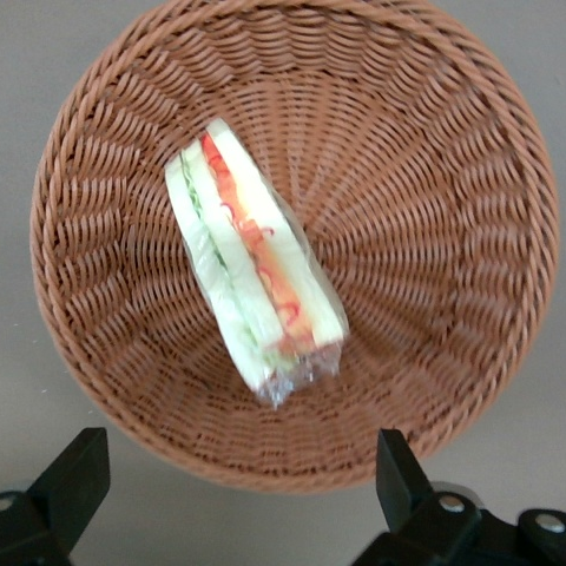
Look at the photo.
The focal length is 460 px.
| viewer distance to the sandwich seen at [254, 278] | 20 centimeters |
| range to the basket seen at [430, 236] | 29 centimeters |
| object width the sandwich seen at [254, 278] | 5 centimeters |
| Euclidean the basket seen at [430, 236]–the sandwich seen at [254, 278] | 14 centimeters |
